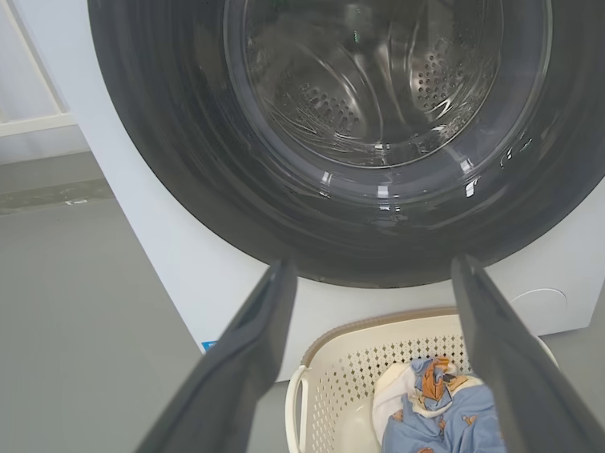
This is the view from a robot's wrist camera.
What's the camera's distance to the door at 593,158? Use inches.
About 13.1 inches from the camera.

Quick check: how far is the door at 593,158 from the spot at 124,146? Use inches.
Approximately 17.8 inches.

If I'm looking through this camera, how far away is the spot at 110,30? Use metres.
0.317 metres or so.

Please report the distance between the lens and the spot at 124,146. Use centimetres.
Roughly 41.2 centimetres from the viewpoint.

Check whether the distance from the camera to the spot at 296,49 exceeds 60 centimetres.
No

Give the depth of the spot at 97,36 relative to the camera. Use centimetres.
Approximately 32.0 centimetres.

